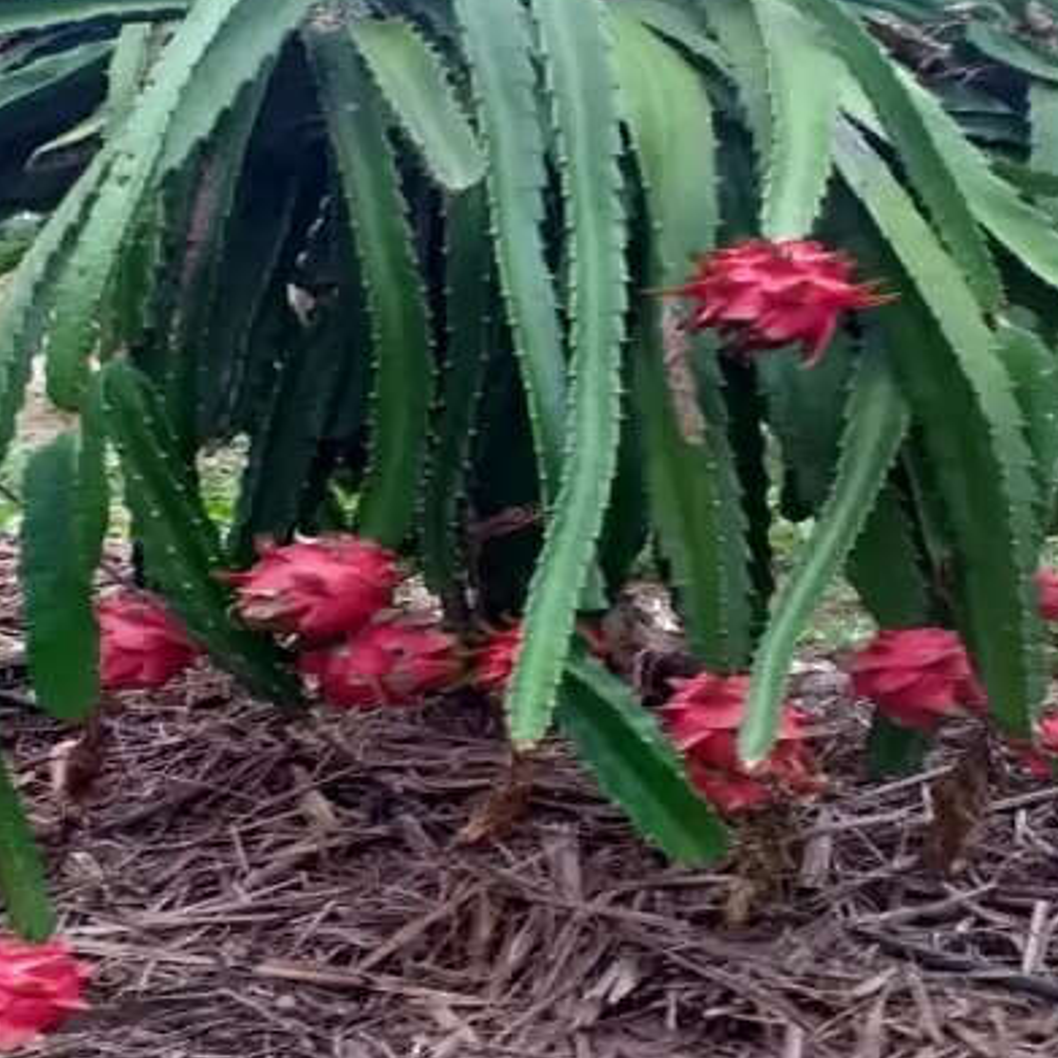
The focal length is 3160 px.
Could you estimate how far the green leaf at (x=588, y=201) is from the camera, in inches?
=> 74.0 inches
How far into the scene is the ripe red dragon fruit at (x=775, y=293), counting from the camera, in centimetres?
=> 182.2 centimetres
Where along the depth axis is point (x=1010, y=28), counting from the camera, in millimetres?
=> 2336 millimetres
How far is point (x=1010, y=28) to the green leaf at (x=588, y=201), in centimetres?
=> 58.0 centimetres
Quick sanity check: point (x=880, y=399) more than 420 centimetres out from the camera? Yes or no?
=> no
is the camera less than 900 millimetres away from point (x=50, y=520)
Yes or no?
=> no
